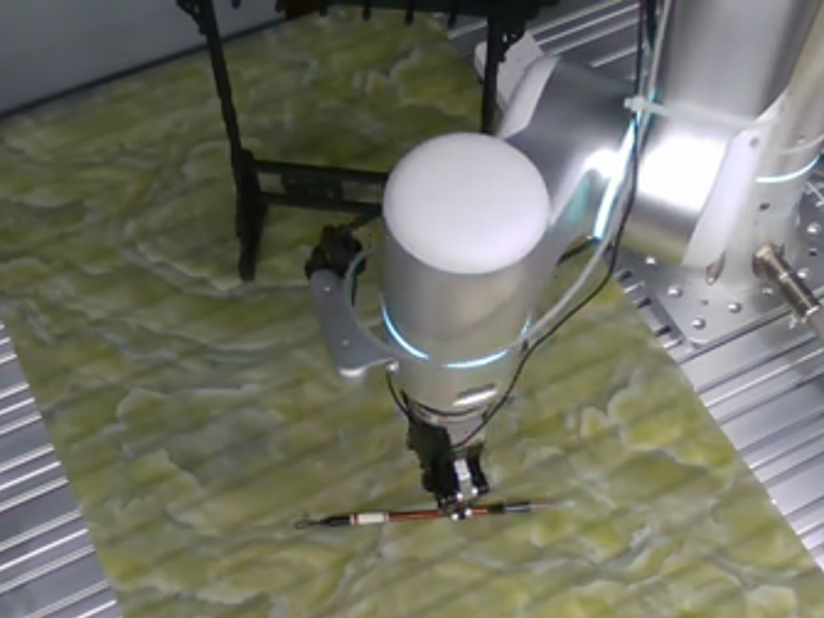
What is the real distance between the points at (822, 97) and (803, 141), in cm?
5.4
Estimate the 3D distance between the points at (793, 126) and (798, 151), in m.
0.038
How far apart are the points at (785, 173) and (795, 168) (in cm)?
1.0
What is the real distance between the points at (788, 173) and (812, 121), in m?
0.066
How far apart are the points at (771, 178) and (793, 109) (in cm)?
8.8
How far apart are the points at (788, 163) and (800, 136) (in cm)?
3.5
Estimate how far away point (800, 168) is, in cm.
108.0
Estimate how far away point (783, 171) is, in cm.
107.0
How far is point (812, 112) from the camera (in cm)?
100.6
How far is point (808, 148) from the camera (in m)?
1.054
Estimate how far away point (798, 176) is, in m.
1.087
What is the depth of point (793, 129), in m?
1.020
